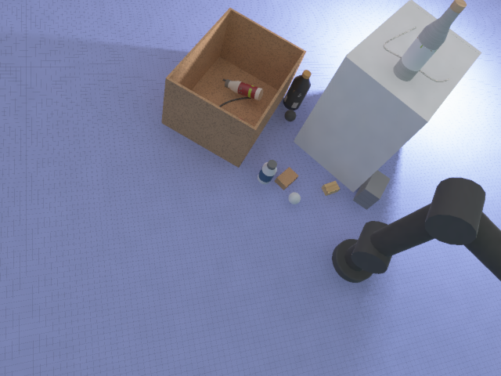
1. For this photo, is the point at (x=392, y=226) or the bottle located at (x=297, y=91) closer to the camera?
point at (x=392, y=226)
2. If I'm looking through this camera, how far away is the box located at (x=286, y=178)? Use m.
1.33
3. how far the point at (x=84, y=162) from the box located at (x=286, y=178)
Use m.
0.64
